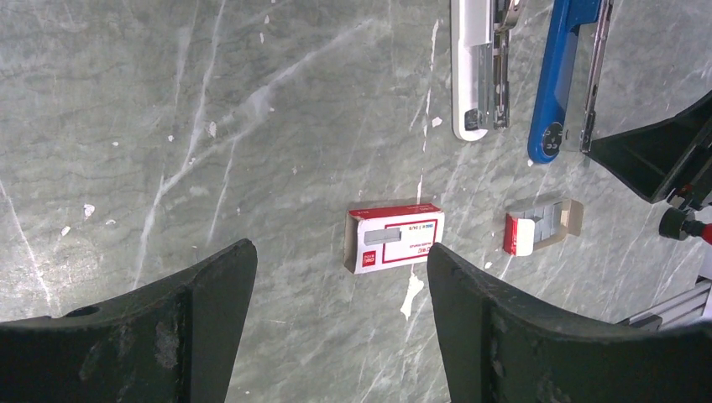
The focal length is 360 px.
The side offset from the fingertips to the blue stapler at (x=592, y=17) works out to 7 inches to the right.
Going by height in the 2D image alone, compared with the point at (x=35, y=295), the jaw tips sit higher.
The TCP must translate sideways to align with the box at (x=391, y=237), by 1 inch to the right.
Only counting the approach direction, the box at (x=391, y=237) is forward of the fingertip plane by 2 inches.
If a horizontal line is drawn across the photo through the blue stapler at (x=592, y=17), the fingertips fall below it.
